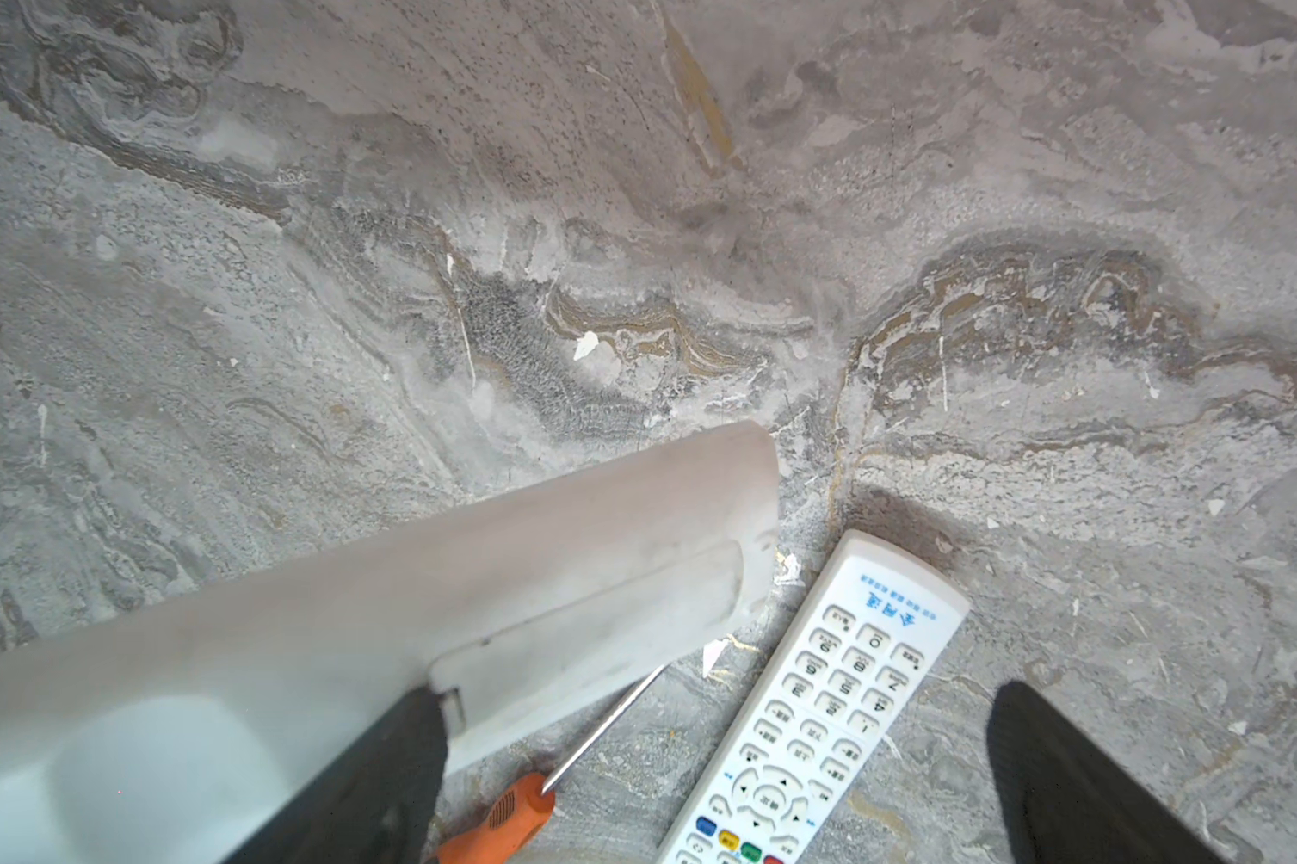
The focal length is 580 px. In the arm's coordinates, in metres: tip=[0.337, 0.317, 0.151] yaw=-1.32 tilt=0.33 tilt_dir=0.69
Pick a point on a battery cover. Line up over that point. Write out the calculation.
Battery cover: at (595, 634)
Going straight down, the gripper lands at: (726, 621)
Gap right in the image: about -0.022 m
Gap up in the image: about 0.006 m (as if seen from straight overhead; perspective puts the point's pixel below the landing spot)
Image right, in the arm's axes = (cos(yaw), sin(yaw)) = (cos(-1.32), sin(-1.32)) = (0.248, -0.969)
Image up, in the arm's axes = (-sin(yaw), cos(yaw)) = (0.969, 0.248)
Move = gap right * image right + gap up * image up = -0.022 * (0.248, -0.969) + 0.006 * (0.969, 0.248) = (0.000, 0.023) m
Goal = tip + move = (0.337, 0.317) + (0.000, 0.023) = (0.337, 0.340) m
Distance to move = sqrt(0.000^2 + 0.023^2) = 0.023 m
Lined up already (within 0.02 m)? 0.023 >= 0.02, so no
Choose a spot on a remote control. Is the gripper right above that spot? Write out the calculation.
Remote control: at (425, 615)
Going straight down, the gripper lands at: (726, 621)
Gap right in the image: about -0.044 m
Gap up in the image: about 0.018 m
Image right, in the arm's axes = (cos(yaw), sin(yaw)) = (cos(-1.32), sin(-1.32)) = (0.248, -0.969)
Image up, in the arm's axes = (-sin(yaw), cos(yaw)) = (0.969, 0.248)
Move = gap right * image right + gap up * image up = -0.044 * (0.248, -0.969) + 0.018 * (0.969, 0.248) = (0.007, 0.047) m
Goal = tip + move = (0.337, 0.317) + (0.007, 0.047) = (0.344, 0.364) m
Distance to move = sqrt(0.007^2 + 0.047^2) = 0.048 m
Lined up (within 0.02 m)? 0.048 >= 0.02, so no
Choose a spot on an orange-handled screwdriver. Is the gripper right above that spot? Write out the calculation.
Orange-handled screwdriver: at (498, 830)
Going straight down, the gripper lands at: (726, 621)
Gap right in the image: about -0.111 m
Gap up in the image: about -0.153 m
Image right, in the arm's axes = (cos(yaw), sin(yaw)) = (cos(-1.32), sin(-1.32)) = (0.248, -0.969)
Image up, in the arm's axes = (-sin(yaw), cos(yaw)) = (0.969, 0.248)
Move = gap right * image right + gap up * image up = -0.111 * (0.248, -0.969) + (-0.153) * (0.969, 0.248) = (-0.176, 0.070) m
Goal = tip + move = (0.337, 0.317) + (-0.176, 0.070) = (0.161, 0.387) m
Distance to move = sqrt((-0.176)^2 + 0.070^2) = 0.189 m
Lined up (within 0.02 m)? 0.189 >= 0.02, so no
